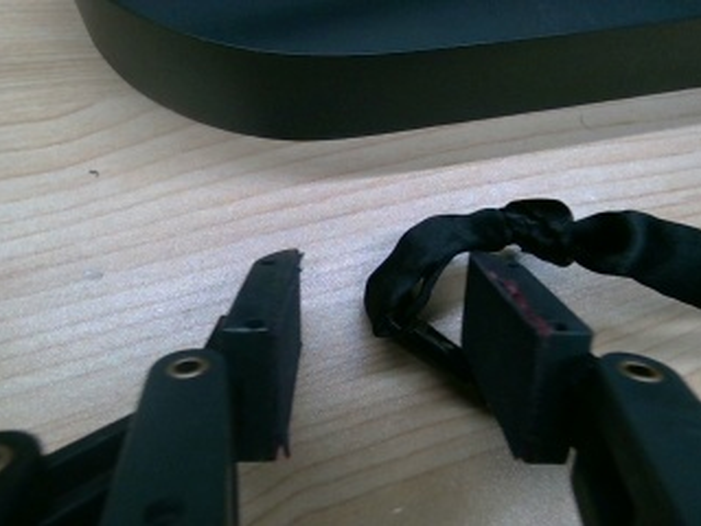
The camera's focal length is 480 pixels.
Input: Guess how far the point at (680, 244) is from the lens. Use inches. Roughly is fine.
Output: Estimated at 4 inches.
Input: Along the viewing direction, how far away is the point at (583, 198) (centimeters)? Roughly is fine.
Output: About 14 centimeters from the camera.
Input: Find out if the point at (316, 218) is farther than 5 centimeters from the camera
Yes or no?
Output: Yes.
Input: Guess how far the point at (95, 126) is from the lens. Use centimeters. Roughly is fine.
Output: Roughly 13 centimeters from the viewpoint.
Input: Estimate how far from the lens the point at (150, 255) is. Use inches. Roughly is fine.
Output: Around 5 inches.
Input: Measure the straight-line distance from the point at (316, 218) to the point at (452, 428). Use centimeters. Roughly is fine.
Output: My estimate is 6 centimeters.
